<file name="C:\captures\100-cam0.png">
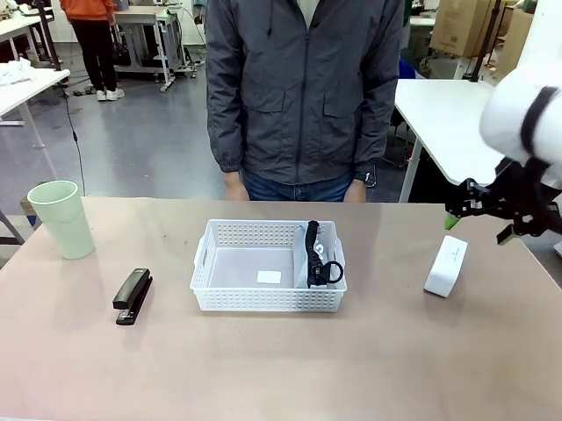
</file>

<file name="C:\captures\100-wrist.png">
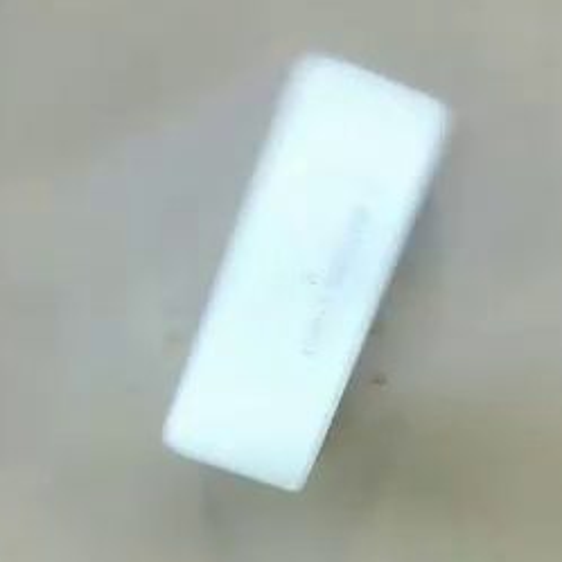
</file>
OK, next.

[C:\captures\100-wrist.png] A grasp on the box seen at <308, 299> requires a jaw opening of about 4.8 centimetres.
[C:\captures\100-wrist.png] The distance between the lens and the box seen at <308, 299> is 23.7 centimetres.
